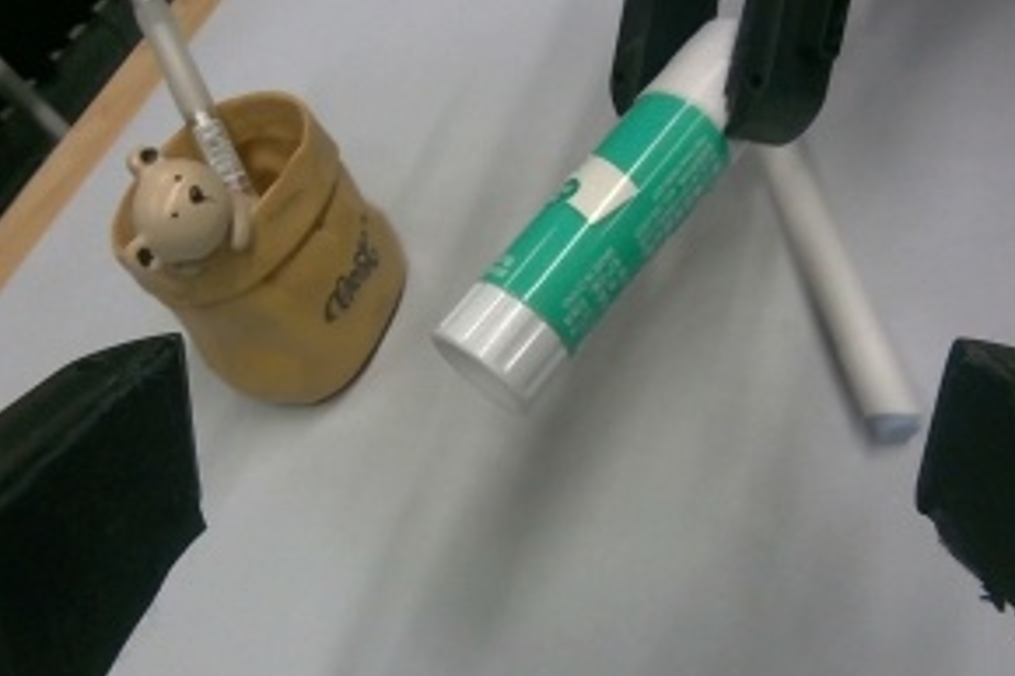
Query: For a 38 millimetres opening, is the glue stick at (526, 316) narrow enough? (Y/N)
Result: Y
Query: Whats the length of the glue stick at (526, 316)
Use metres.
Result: Around 0.080 metres long.
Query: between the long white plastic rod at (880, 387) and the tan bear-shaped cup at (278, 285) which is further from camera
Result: The tan bear-shaped cup is farther.
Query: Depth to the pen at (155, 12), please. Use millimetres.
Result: Approximately 250 millimetres.
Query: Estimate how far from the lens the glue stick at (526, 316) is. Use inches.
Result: Roughly 5.7 inches.
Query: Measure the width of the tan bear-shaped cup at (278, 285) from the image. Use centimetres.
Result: Maybe 7.0 centimetres.
